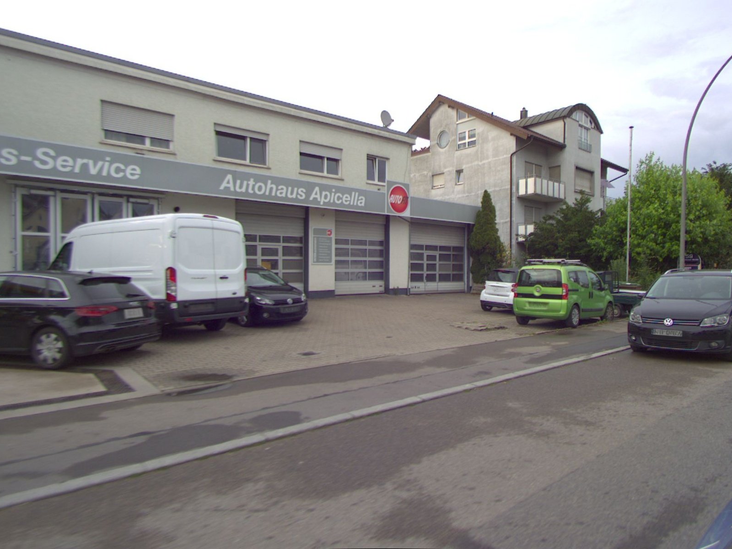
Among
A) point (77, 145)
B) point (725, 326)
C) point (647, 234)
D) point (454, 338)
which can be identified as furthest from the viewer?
point (647, 234)

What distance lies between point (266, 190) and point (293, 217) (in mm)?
2337

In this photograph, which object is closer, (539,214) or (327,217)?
(327,217)

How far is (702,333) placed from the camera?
7.48 meters

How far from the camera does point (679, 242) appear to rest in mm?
20512

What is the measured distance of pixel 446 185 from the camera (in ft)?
105

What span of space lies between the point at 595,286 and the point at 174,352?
37.9 feet

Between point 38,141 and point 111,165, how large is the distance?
1.68m

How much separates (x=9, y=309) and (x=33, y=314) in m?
0.57

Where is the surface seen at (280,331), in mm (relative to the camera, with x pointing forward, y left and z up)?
(10663, 1983, -1284)

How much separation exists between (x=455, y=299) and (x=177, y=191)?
11.7m

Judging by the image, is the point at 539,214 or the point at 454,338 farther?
the point at 539,214

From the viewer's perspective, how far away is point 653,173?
73.1ft

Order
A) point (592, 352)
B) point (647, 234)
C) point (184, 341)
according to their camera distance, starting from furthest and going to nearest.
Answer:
point (647, 234)
point (184, 341)
point (592, 352)

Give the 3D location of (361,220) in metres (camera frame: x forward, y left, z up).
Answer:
(20.01, 0.20, 2.31)

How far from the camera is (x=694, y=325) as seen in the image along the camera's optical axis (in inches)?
299

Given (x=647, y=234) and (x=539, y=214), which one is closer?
(x=647, y=234)

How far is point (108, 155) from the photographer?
1304 cm

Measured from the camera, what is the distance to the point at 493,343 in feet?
30.4

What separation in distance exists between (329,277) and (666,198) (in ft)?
54.5

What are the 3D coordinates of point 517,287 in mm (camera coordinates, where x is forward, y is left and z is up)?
(12951, -4377, -380)

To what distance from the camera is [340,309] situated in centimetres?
1502

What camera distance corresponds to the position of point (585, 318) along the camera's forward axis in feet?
46.9
